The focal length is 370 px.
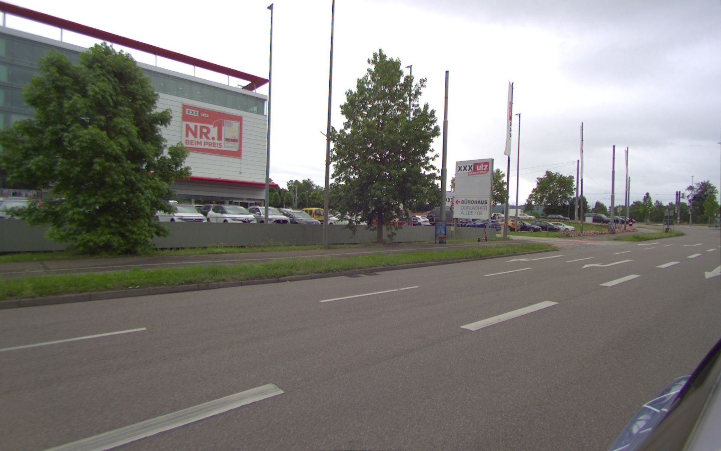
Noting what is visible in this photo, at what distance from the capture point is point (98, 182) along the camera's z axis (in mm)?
11998

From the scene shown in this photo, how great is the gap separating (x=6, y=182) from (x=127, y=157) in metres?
3.14

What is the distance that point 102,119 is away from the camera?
11.3m

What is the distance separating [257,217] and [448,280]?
16992mm

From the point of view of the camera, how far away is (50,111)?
10793mm

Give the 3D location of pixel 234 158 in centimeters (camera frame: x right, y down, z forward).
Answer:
(-2430, -1212, 7468)

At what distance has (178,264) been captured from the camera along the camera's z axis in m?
11.0

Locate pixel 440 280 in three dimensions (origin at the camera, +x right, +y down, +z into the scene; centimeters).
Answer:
(225, 152, 988)

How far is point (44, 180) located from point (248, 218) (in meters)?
11.6

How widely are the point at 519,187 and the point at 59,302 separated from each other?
4409 centimetres

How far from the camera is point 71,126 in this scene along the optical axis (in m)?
10.6

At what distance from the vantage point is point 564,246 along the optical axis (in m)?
22.7

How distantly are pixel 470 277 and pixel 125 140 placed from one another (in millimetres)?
10930

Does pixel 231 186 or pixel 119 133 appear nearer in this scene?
pixel 119 133

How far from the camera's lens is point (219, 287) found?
28.7ft

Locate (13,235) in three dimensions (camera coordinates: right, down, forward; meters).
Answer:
(-13.80, 0.57, 15.03)

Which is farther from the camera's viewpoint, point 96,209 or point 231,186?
point 231,186

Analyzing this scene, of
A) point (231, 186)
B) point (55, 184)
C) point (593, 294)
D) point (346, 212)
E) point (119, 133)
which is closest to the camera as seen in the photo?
point (593, 294)

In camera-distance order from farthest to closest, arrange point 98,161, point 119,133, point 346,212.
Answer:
point 346,212, point 119,133, point 98,161

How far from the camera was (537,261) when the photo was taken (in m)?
14.7

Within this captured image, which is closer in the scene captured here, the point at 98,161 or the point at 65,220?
the point at 98,161

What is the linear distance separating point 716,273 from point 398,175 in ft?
39.1

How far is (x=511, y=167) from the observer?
27.7 metres
